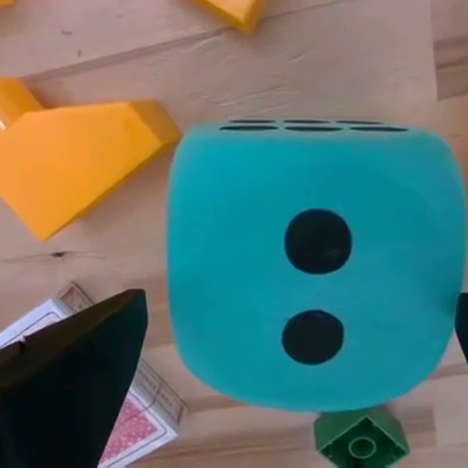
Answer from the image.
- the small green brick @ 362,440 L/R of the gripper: right
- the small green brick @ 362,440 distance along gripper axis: 62 mm
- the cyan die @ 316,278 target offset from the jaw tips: right by 3 mm / up by 7 mm / forward by 3 mm
